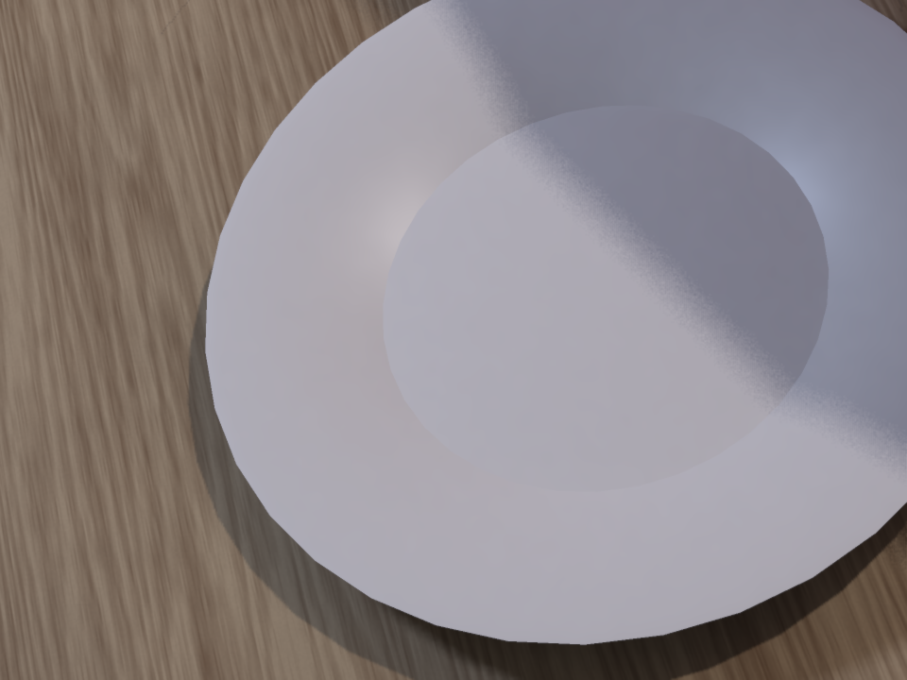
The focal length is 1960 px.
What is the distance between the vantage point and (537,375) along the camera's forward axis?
43.3 cm

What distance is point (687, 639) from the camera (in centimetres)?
39.9

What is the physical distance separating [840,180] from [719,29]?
0.164 feet

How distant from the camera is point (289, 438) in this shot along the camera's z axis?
429 millimetres

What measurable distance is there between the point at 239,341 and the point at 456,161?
0.069m

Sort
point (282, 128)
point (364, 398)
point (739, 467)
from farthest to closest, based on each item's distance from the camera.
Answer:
point (282, 128) > point (364, 398) > point (739, 467)

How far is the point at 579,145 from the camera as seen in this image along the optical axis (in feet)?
1.514

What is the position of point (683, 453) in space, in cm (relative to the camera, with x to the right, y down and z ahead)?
(4.9, 2.4, 41.5)

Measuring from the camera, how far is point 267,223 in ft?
1.505

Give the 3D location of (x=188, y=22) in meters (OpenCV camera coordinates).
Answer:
(-0.070, -0.083, 0.516)

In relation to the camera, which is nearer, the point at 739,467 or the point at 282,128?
the point at 739,467

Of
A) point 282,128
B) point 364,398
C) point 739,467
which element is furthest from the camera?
point 282,128

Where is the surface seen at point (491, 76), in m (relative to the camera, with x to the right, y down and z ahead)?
(0.009, -0.063, 0.470)

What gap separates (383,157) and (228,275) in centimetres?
4.7

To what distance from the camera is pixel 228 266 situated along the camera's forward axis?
453 millimetres

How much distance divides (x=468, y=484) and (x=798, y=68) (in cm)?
12.3

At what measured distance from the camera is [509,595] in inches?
15.64

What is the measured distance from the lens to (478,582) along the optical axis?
1.315ft

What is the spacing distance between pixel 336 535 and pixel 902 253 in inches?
5.29

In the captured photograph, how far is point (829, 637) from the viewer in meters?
0.392

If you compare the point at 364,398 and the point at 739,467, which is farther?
the point at 364,398

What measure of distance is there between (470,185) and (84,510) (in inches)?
4.60
